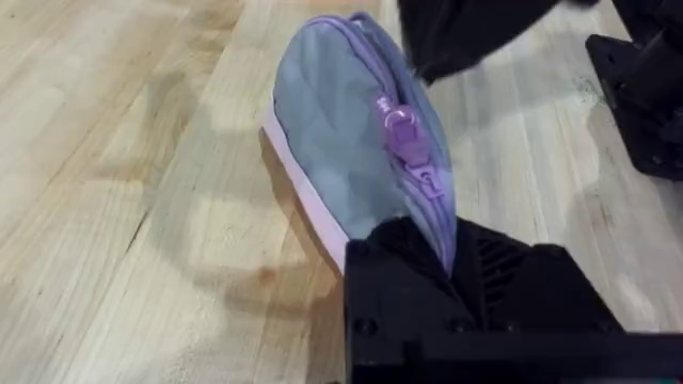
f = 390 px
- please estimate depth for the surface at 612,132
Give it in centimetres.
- The camera is 37.0 cm from the surface at 612,132.
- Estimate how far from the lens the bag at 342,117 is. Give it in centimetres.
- It's roughly 22.6 cm from the lens.
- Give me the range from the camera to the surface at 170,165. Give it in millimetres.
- It's 273 mm away.
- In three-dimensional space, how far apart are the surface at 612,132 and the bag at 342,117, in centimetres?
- Approximately 29.6 cm.
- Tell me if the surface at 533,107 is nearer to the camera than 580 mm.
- yes
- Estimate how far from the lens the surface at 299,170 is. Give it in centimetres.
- I'd estimate 24.9 cm.
